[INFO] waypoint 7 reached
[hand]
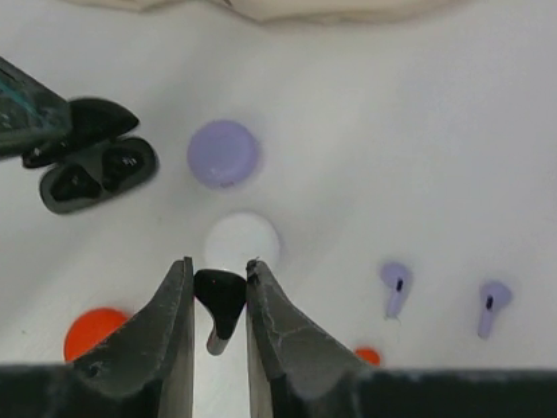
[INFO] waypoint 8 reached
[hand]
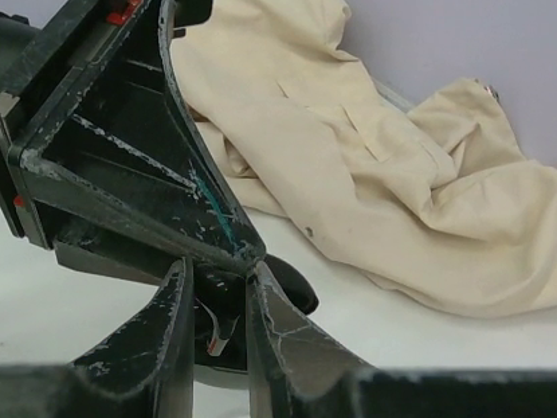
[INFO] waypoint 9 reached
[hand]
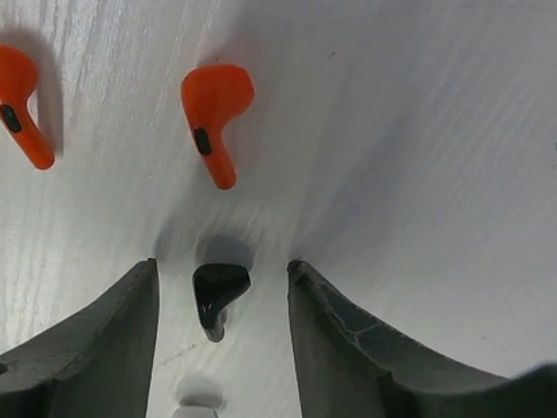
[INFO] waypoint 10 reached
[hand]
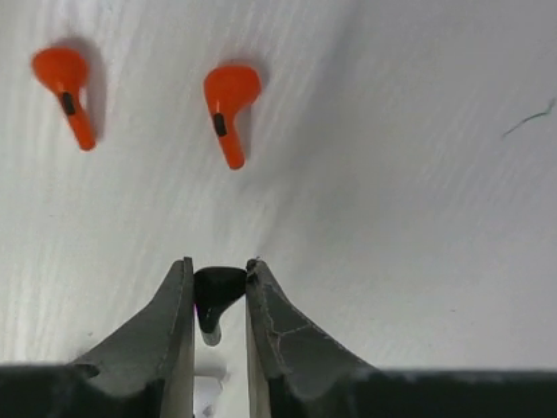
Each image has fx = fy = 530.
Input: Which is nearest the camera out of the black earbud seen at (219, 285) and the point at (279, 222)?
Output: black earbud seen at (219, 285)
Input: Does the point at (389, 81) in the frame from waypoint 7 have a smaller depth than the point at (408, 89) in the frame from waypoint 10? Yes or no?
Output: no
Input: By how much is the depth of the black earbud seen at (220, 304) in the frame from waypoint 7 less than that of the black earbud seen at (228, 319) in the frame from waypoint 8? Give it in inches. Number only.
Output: 1.0
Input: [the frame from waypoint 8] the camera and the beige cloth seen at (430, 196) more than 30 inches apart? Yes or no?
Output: no
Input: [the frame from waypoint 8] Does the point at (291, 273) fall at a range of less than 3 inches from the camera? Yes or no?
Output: no
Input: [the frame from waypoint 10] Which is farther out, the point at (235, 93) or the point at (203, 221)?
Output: point at (203, 221)
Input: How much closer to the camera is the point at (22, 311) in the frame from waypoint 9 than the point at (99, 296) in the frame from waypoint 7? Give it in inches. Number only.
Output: 7.2
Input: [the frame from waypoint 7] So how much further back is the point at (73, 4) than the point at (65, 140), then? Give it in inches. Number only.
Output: 10.4
